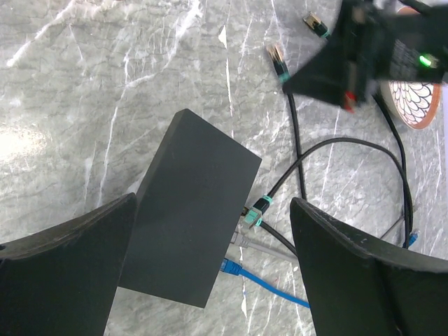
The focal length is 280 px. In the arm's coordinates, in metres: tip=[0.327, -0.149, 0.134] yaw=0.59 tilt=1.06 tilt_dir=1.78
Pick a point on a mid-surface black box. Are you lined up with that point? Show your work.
Mid-surface black box: at (197, 185)
Spot straight below the gripper: (153, 196)
Offset right in the image ≈ 0.041 m
Offset up in the image ≈ 0.010 m
Image right, in the arm's axes = (cos(yaw), sin(yaw)) = (cos(0.59), sin(0.59)) = (0.831, 0.556)
Image up, in the arm's axes = (-sin(yaw), cos(yaw)) = (-0.556, 0.831)
Move = offset right · image right + offset up · image up = 0.041 · (0.831, 0.556) + 0.010 · (-0.556, 0.831) = (0.029, 0.031) m
Goal = tip + move = (0.327, -0.149) + (0.029, 0.031) = (0.356, -0.118) m
Length of the move = √(0.029² + 0.031²) = 0.042 m
Lined up (within 0.02 m)? 0.042 ≥ 0.02, so no
